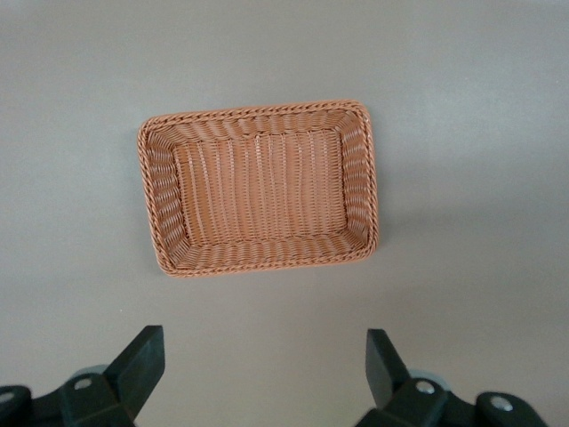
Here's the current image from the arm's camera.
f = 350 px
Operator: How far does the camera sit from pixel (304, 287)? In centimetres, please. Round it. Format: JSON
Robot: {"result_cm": 61}
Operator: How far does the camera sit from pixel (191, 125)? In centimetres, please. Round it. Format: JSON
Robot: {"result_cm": 52}
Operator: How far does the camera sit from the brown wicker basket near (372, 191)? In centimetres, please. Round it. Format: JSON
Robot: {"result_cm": 53}
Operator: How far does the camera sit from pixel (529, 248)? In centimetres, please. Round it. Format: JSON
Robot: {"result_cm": 62}
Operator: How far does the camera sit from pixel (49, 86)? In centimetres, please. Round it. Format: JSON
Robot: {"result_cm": 55}
